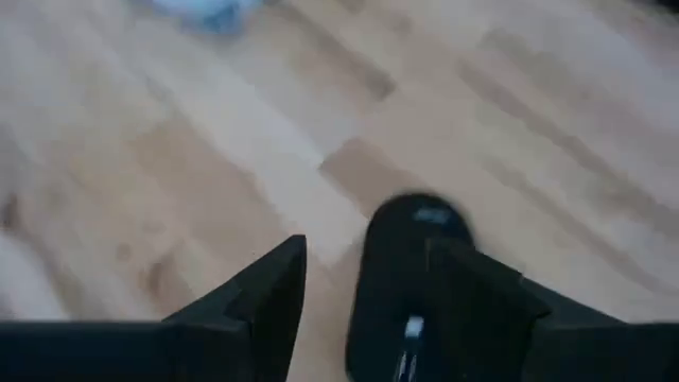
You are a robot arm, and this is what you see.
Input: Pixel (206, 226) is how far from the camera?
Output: 22.0 centimeters.
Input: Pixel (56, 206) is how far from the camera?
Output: 23.0 centimeters.
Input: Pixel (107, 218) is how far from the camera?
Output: 22.5 centimeters.
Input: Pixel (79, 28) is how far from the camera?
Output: 28.8 centimeters.
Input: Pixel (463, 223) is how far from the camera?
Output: 19.0 centimeters.
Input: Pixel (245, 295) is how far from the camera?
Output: 6.4 centimeters.
